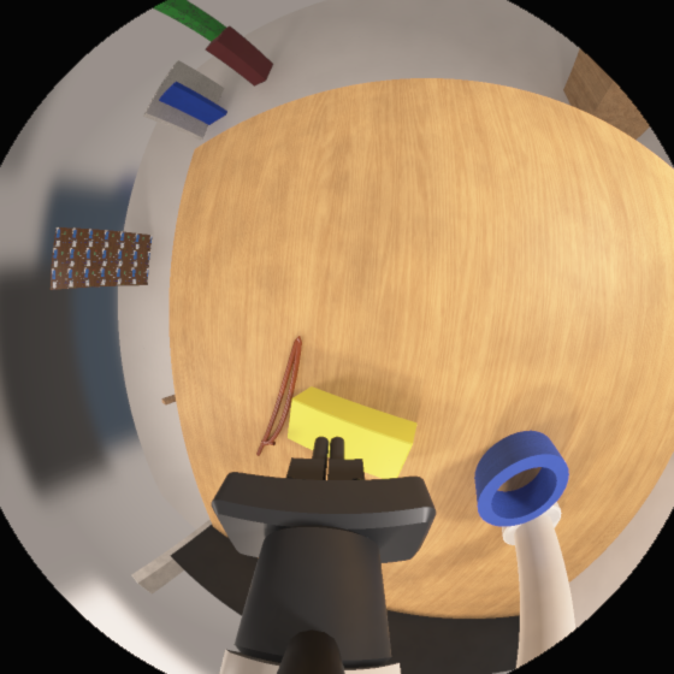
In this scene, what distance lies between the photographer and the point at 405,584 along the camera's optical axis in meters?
0.267

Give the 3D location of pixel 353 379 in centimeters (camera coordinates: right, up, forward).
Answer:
(1.8, -4.7, 25.5)

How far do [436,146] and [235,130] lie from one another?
35.5 cm

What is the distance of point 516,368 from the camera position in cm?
18.3

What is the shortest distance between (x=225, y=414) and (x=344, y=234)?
33.8 centimetres

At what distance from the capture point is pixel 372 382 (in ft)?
0.807

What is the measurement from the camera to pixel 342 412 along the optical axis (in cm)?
23.0

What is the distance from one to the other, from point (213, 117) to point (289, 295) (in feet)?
8.723

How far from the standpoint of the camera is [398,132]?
7.53 inches

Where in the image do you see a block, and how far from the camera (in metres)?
(355,426), 0.211 metres

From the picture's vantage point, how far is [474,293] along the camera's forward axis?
0.193 meters

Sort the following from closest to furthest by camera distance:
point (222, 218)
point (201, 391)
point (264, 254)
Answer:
point (264, 254) → point (222, 218) → point (201, 391)

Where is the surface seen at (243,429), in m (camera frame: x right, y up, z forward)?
(-0.152, -0.150, 0.343)

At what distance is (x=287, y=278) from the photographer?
0.891ft

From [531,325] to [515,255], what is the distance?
6.9 centimetres

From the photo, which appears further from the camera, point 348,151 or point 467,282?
point 348,151

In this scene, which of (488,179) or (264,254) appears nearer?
(488,179)

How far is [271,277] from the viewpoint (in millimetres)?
280
